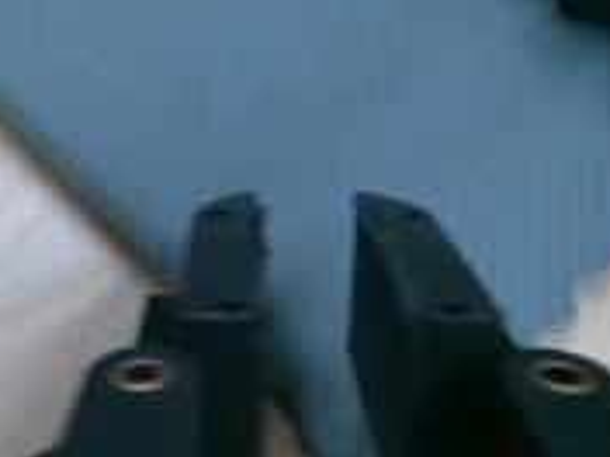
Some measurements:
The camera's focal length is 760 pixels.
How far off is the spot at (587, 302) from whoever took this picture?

13.7 cm.

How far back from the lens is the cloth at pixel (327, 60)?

14.8 cm.

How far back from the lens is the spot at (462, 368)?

7.5 cm.

